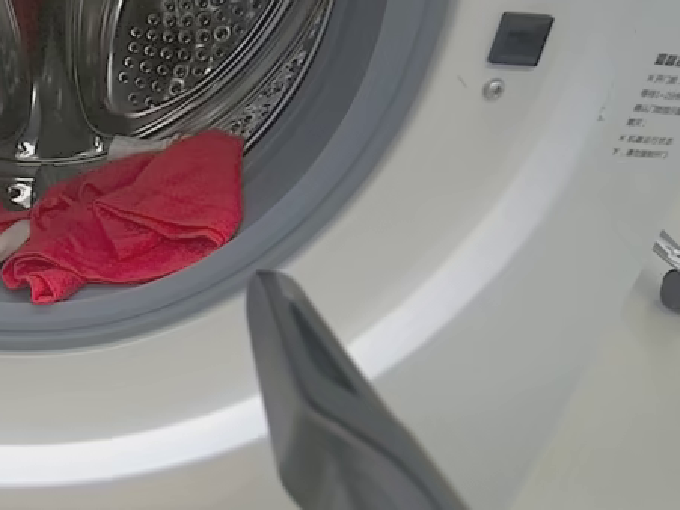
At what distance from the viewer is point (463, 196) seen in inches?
13.99

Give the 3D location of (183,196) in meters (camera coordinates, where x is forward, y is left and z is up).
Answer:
(0.341, 0.072, 0.027)

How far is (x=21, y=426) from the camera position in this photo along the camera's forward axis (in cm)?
35.4

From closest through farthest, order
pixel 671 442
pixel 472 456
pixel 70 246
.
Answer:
pixel 70 246 → pixel 472 456 → pixel 671 442

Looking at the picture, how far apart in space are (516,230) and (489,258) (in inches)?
0.67

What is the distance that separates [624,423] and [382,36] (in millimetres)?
766

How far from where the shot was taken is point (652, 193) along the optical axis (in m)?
0.371

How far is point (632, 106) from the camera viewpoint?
0.336 metres

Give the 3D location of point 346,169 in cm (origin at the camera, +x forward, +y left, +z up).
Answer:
(33.2, -0.2, 3.7)

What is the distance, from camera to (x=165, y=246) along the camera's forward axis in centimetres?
34.3

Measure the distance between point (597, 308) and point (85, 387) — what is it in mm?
253

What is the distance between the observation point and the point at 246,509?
43.6 centimetres

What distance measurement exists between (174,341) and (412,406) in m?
0.130

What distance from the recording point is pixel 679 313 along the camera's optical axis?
117.4 cm

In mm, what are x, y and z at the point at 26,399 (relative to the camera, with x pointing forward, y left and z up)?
(349, 154, -74)

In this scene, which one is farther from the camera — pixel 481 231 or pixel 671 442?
pixel 671 442

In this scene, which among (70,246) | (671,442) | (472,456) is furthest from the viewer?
(671,442)

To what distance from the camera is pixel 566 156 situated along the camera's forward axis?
1.126 ft

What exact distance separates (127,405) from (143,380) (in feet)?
0.055

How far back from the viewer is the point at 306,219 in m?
0.342

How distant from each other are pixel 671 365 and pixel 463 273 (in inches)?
31.05
